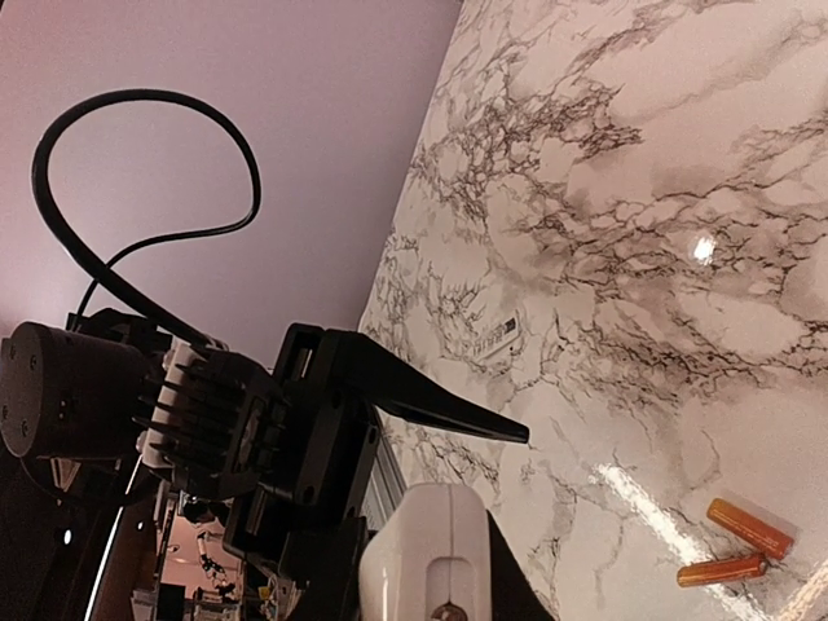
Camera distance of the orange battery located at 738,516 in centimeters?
Depth: 13.4 centimeters.
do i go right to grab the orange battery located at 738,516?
yes
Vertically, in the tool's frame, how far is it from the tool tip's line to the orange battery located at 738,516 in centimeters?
I'd say 5.0 centimeters down.
